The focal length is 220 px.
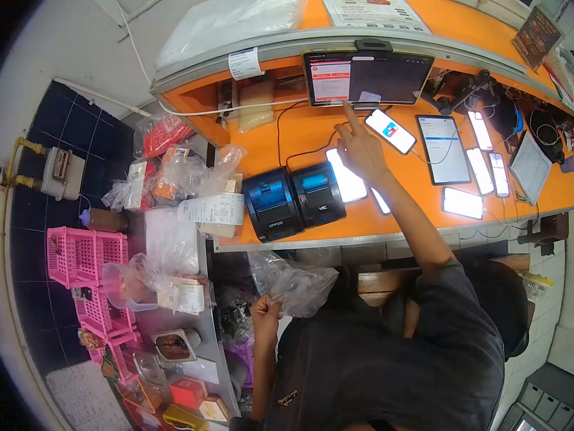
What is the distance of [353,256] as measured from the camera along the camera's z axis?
4.408ft

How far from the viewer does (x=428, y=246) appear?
335 mm

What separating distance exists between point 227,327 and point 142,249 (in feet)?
1.70

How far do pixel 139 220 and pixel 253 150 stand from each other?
1.854 ft

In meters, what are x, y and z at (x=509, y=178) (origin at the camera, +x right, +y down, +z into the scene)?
(0.794, -0.135, 0.481)

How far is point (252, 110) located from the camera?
2.140 feet

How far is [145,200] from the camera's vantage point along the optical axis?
681 mm

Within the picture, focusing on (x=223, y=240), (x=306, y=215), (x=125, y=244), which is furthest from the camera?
(x=125, y=244)

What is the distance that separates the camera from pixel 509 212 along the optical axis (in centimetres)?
47.2

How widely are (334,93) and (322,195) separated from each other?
243 mm

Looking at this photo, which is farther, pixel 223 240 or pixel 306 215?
pixel 223 240

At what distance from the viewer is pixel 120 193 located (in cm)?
62.4

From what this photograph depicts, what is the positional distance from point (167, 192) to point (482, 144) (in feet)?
3.57

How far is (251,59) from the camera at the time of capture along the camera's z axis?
1.058 feet

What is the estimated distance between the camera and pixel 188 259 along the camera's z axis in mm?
620

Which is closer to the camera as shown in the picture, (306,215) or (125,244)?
(306,215)

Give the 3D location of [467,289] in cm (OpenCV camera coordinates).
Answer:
(28.6, 12.1, 25.2)

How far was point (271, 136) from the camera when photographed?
25.63 inches

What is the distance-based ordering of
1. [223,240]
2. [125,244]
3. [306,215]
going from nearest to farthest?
[306,215] < [223,240] < [125,244]

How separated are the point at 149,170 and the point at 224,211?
412mm

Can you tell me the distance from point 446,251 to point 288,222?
0.36 metres

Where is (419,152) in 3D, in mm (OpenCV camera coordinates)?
(407, -198, 578)
